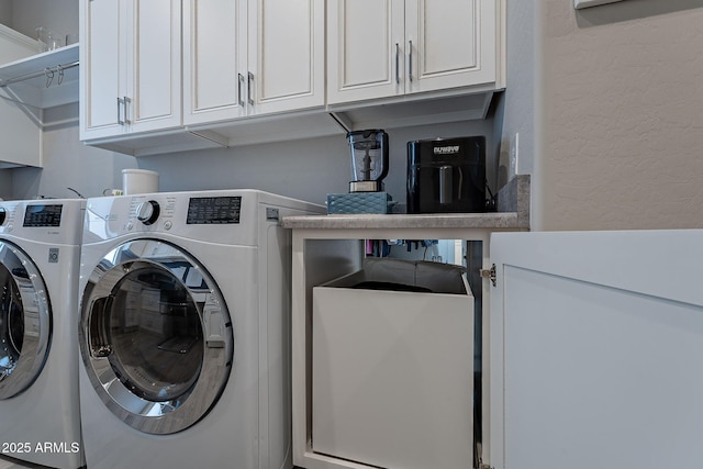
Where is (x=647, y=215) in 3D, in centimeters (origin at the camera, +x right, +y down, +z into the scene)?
(59, -4, 60)

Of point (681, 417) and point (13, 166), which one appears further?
point (13, 166)

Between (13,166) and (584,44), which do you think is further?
(13,166)

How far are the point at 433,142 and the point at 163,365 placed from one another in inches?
48.6

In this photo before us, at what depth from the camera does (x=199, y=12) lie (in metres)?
1.45

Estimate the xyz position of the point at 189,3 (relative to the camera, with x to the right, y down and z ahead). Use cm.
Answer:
(-78, -112, 146)

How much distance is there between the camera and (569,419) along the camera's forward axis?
0.38m

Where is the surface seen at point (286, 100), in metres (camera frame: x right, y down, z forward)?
(-0.29, -0.60, 1.35)

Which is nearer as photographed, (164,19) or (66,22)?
(164,19)

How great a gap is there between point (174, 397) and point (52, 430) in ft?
2.05

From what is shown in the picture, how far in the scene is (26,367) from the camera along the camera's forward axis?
3.86 ft

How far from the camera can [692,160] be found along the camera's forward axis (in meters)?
0.58

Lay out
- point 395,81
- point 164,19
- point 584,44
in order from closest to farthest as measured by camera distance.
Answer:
1. point 584,44
2. point 395,81
3. point 164,19

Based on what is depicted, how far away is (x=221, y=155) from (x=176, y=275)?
1.15m

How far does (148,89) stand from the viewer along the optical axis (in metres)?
1.55

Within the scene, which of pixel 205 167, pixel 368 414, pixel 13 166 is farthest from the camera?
pixel 13 166

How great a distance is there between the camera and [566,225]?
66cm

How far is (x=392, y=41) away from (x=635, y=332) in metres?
1.26

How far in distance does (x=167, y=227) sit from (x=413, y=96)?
1021mm

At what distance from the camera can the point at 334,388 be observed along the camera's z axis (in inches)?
38.3

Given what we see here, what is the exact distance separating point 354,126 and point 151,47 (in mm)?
1104

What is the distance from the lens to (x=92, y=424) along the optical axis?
3.54 ft

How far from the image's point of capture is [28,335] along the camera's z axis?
3.87ft
